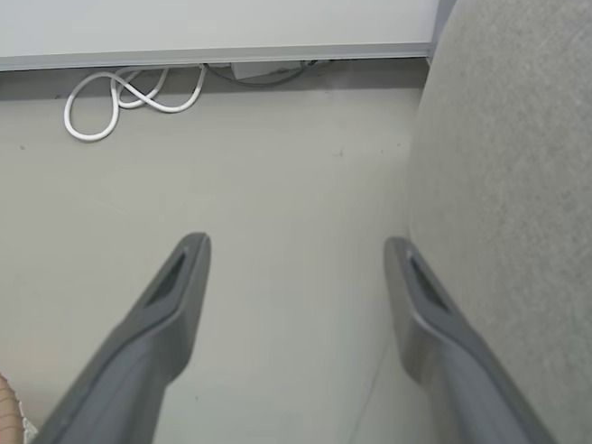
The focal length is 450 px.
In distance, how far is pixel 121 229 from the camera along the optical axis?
505 millimetres

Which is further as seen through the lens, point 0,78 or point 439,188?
point 0,78

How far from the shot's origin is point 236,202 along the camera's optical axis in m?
0.526

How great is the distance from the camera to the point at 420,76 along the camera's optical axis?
2.233 ft

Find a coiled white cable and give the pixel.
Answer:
(131, 99)

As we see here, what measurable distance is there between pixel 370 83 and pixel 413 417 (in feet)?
1.593

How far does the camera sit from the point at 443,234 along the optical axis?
0.789ft

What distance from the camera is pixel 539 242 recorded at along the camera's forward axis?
0.474 feet

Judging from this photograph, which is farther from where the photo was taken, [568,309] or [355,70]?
[355,70]

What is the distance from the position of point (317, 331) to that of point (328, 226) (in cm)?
12.9

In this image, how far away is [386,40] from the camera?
590mm

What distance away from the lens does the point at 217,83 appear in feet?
2.249

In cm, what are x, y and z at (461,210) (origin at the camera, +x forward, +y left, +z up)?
(21.4, -8.1, 0.6)

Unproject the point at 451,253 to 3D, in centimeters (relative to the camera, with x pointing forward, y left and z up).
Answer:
(22.4, -7.9, -1.6)

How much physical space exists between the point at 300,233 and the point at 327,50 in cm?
27.0

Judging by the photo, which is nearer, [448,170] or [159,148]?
[448,170]

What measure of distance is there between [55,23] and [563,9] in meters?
0.614

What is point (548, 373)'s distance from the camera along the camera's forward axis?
0.133 m
